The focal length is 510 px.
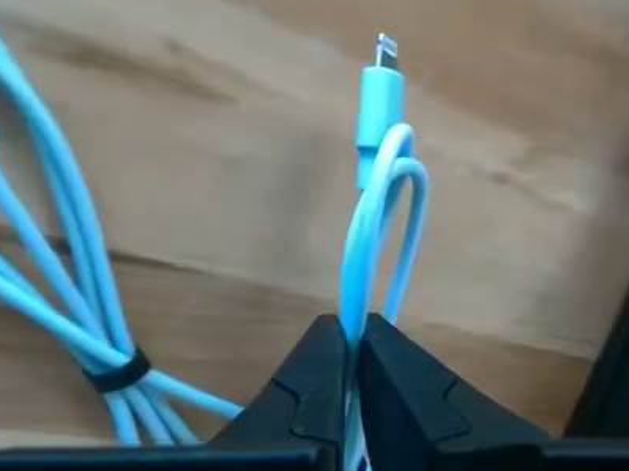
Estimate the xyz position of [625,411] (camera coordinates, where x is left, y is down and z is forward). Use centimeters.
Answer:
(-10.7, 6.1, 17.4)

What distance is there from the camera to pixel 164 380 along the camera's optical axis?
0.118m

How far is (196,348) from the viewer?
127 mm

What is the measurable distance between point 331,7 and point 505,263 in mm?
92

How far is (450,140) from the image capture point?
0.140 meters

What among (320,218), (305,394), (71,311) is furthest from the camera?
(320,218)

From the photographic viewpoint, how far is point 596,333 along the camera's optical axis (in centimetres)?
18.6

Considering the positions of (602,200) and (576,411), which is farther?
(576,411)

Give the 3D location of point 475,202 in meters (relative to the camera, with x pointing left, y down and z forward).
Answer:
(-0.046, -0.010, 0.149)

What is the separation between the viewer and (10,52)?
0.317 ft

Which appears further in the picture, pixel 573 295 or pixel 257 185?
pixel 573 295

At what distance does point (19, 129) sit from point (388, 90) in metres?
0.074

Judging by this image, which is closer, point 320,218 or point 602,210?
point 320,218

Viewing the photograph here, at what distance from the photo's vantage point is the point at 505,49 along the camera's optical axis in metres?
0.139

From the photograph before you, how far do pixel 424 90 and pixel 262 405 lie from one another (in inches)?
3.79

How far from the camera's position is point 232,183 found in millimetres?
120

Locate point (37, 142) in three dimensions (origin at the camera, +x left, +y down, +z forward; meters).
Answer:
(0.054, -0.018, 0.099)

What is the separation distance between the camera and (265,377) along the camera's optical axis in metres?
0.137

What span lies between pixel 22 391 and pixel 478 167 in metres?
0.129

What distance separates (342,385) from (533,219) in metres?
0.110

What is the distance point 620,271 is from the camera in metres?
0.182

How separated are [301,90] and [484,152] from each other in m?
0.057

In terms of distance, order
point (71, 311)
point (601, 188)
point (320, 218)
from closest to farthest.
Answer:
point (71, 311) → point (320, 218) → point (601, 188)
